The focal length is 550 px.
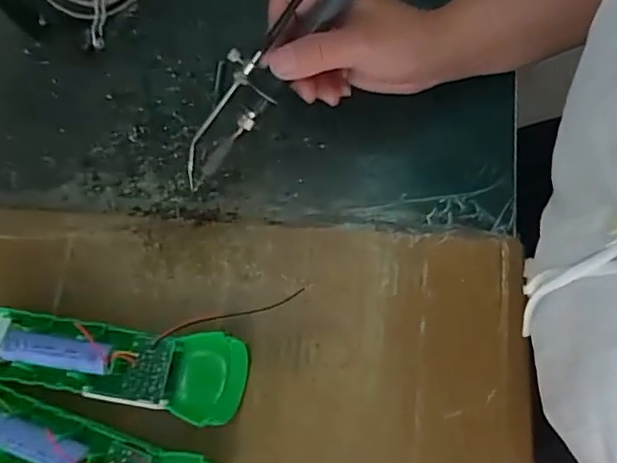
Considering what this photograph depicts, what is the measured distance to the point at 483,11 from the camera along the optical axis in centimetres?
33.2

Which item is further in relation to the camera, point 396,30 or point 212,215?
point 212,215

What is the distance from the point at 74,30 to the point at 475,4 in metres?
0.257

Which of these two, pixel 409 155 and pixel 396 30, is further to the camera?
pixel 409 155

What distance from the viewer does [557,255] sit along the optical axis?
23.9cm

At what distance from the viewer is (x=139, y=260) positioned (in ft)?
1.206

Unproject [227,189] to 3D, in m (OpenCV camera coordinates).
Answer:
(-0.051, -0.027, 0.381)

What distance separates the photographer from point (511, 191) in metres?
0.352

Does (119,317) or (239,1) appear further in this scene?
(239,1)

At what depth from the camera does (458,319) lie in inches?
13.14

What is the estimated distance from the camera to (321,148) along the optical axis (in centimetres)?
38.3

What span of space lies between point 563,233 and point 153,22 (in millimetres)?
320

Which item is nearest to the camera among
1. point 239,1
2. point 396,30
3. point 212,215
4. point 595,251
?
point 595,251

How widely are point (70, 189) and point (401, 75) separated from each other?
23.0 cm

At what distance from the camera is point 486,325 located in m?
0.329

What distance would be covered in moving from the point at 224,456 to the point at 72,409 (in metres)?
0.090

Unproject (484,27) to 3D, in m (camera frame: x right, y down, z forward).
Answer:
(0.109, -0.125, 0.331)

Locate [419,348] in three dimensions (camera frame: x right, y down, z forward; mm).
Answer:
(71, 73, 334)

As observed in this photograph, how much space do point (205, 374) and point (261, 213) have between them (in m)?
0.110

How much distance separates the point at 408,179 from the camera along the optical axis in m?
0.371

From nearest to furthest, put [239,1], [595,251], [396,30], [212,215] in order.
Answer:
[595,251], [396,30], [212,215], [239,1]

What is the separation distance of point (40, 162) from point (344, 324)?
0.766 feet

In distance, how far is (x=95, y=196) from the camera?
386 mm
